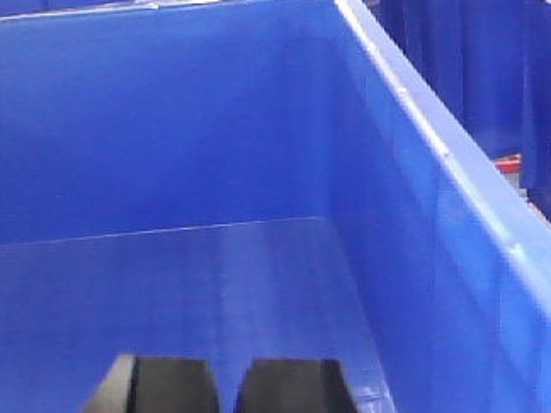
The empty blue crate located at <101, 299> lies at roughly 504 mm from the camera.
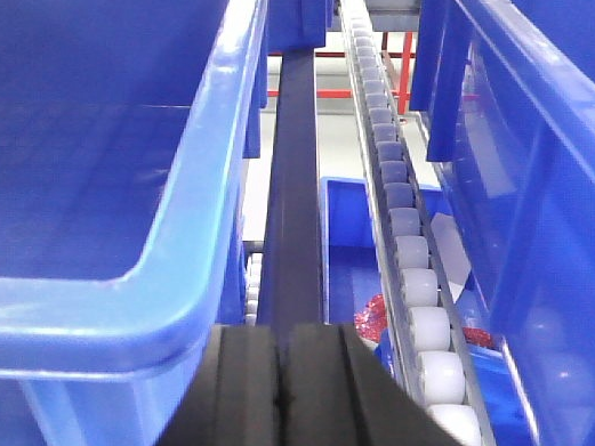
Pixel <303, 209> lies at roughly 425 mm from the camera.
